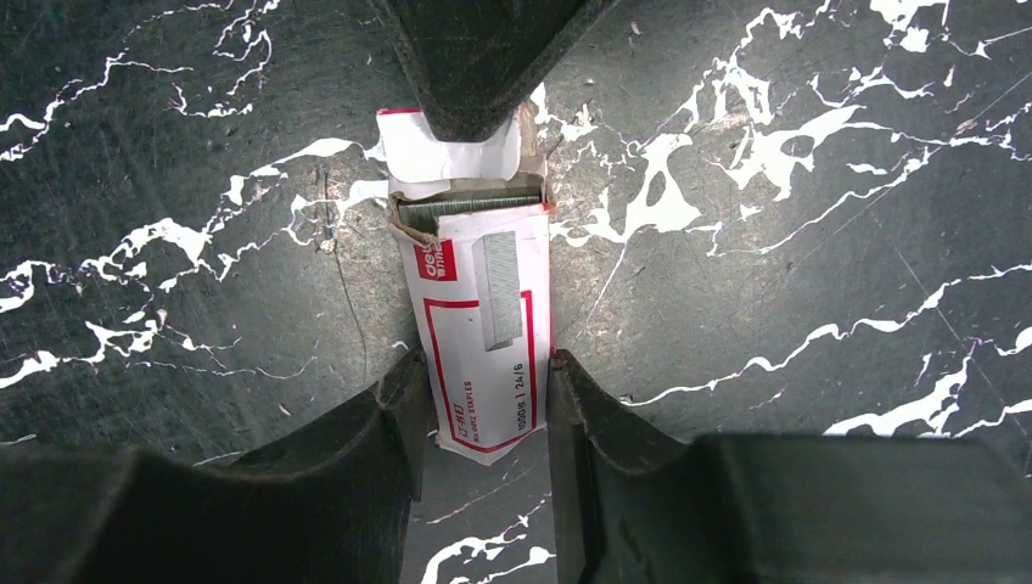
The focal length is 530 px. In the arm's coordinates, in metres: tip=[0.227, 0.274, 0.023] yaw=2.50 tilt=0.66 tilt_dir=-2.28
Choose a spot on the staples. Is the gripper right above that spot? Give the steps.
Staples: at (481, 329)
Where the gripper would land: (489, 359)
Gap right in the picture ≈ -0.002 m
Gap up in the picture ≈ 0.016 m
Picture right, in the arm's axes = (cos(yaw), sin(yaw)) = (cos(2.50), sin(2.50)) = (-0.801, 0.598)
Picture up, in the arm's axes = (-sin(yaw), cos(yaw)) = (-0.598, -0.801)
Move = gap right × picture right + gap up × picture up = -0.002 × (-0.801, 0.598) + 0.016 × (-0.598, -0.801) = (-0.008, -0.014) m
Target = tip + move = (0.227, 0.274) + (-0.008, -0.014) = (0.219, 0.260) m
Length of the move = √((-0.008)² + (-0.014)²) = 0.016 m
Lined up (within 0.02 m)? 0.016 < 0.02, so yes
